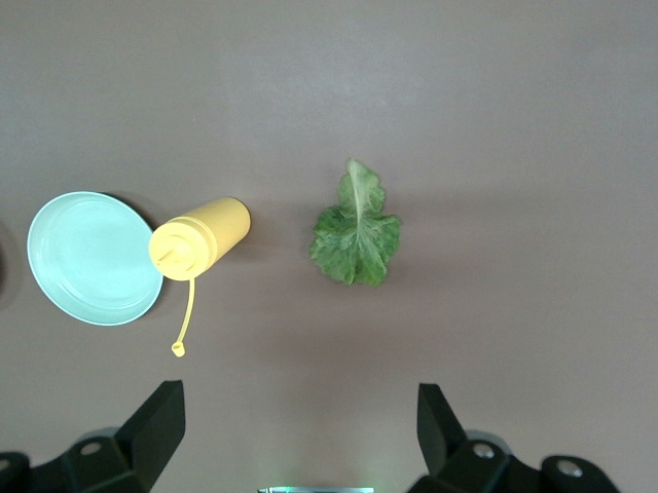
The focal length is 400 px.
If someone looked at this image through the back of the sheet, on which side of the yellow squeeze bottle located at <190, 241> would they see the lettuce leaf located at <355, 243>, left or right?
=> left
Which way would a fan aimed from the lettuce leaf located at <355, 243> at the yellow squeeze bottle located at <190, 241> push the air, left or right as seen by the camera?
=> left
